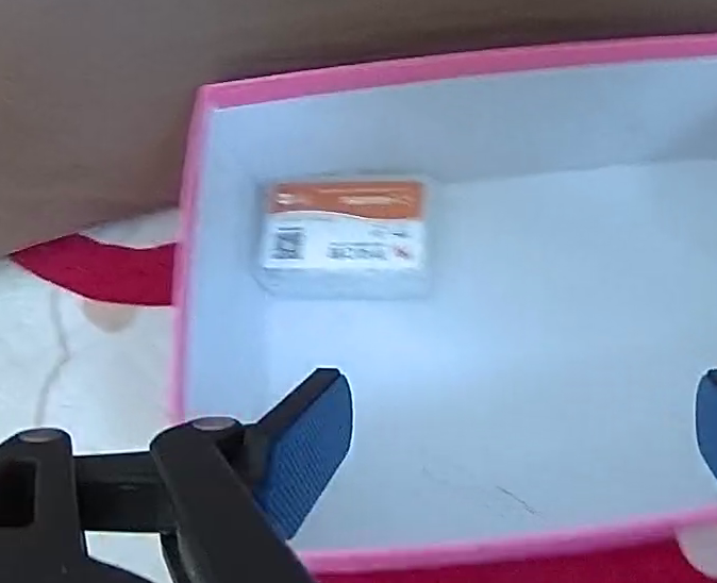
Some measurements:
* **the surface at [661, 99] distance from viewpoint:** 0.357m
* **the surface at [210, 533] distance from viewpoint:** 0.080m
* **the surface at [412, 76] distance from viewpoint:** 0.343m
* **the surface at [388, 279] distance from viewpoint:** 0.393m
* **the surface at [529, 87] distance from viewpoint:** 0.350m
* **the surface at [557, 434] distance from viewpoint:** 0.371m
